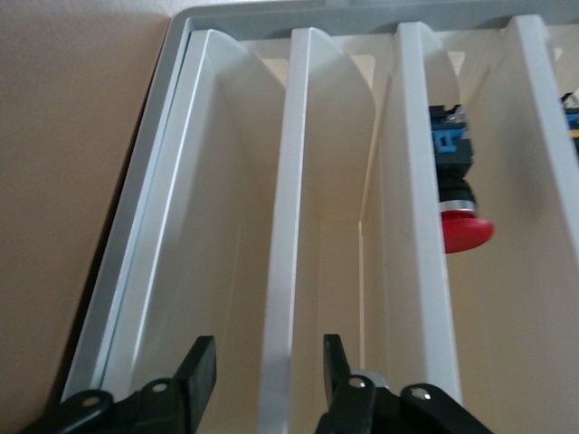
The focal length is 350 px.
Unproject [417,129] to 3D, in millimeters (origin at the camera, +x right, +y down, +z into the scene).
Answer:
(65, -47, 181)

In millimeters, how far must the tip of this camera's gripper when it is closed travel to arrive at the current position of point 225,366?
98

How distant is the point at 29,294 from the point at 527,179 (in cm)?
23.3

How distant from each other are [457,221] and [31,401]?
0.194 m

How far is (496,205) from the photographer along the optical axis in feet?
0.705

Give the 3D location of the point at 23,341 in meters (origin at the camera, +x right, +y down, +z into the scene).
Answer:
(-0.097, 0.044, 0.126)

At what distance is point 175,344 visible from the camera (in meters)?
0.183

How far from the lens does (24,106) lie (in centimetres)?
12.2

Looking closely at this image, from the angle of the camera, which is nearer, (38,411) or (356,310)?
(38,411)

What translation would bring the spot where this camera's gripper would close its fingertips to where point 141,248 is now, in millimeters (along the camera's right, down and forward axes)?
(-61, -49, 1)

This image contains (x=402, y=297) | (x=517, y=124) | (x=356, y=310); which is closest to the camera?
(x=402, y=297)

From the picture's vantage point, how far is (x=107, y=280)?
157mm

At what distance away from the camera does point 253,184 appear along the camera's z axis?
1.106 ft

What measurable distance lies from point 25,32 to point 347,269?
357 mm

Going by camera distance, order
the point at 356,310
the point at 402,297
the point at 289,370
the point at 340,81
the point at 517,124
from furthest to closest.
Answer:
the point at 356,310 > the point at 340,81 > the point at 517,124 > the point at 402,297 > the point at 289,370

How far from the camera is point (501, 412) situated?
0.212m

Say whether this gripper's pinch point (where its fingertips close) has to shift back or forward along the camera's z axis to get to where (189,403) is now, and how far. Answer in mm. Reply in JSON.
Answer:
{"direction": "back", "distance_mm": 43}

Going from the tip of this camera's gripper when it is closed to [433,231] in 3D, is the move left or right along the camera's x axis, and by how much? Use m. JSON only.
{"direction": "right", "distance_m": 0.074}

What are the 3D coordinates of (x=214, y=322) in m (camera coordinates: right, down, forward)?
(-0.053, 0.069, 0.238)

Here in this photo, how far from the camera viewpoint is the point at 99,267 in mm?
165

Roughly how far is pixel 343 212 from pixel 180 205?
0.839 feet

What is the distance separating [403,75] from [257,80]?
0.350 feet

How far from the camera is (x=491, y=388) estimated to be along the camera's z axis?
0.730 feet

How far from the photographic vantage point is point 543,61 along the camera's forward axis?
0.627ft

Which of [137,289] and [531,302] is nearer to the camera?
[137,289]

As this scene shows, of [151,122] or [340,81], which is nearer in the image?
[151,122]

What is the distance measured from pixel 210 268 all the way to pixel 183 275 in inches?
1.59
